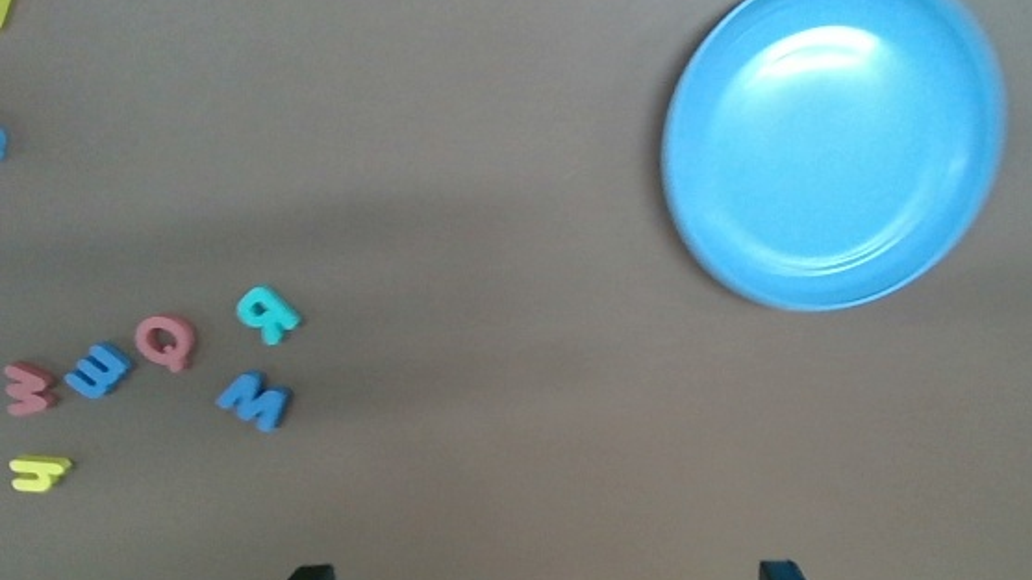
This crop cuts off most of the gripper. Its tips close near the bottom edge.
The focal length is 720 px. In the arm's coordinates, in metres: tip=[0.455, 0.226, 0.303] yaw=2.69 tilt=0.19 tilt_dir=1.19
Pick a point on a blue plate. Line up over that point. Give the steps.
Blue plate: pixel (834, 132)
Spot straight below the gripper: (567, 260)
Offset right in the picture ≈ 0.164 m
Offset up in the picture ≈ 0.077 m
Picture right, in the arm's axes = (cos(yaw), sin(yaw)) = (cos(2.69), sin(2.69)) = (-0.900, 0.436)
Picture up, in the arm's axes = (-sin(yaw), cos(yaw)) = (-0.436, -0.900)
Move = offset right × picture right + offset up × picture up = 0.164 × (-0.900, 0.436) + 0.077 × (-0.436, -0.900) = (-0.181, 0.002) m
New position = tip + move = (0.455, 0.226) + (-0.181, 0.002) = (0.274, 0.228) m
Distance to move = √((-0.181)² + 0.002²) = 0.181 m
Lined up before moving (within 0.02 m)? 0.181 ≥ 0.02, so no
